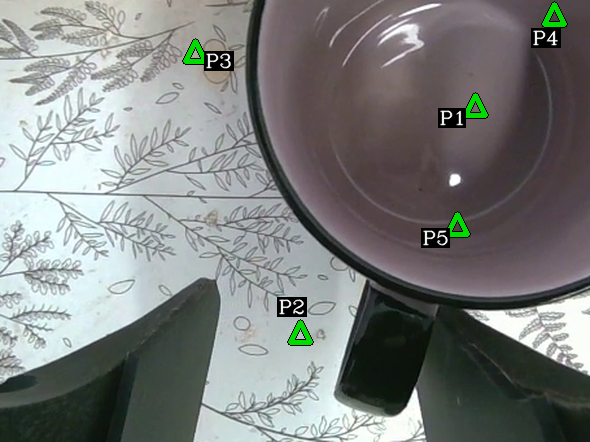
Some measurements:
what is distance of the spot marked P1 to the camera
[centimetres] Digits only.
13.5
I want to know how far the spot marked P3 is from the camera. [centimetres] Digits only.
19.1
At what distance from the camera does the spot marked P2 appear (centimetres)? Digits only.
19.3
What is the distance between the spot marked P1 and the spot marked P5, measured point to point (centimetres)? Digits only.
3.3
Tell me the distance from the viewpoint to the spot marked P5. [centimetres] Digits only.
13.2
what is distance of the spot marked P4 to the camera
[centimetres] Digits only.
11.9
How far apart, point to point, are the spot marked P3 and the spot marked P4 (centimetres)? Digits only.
12.4
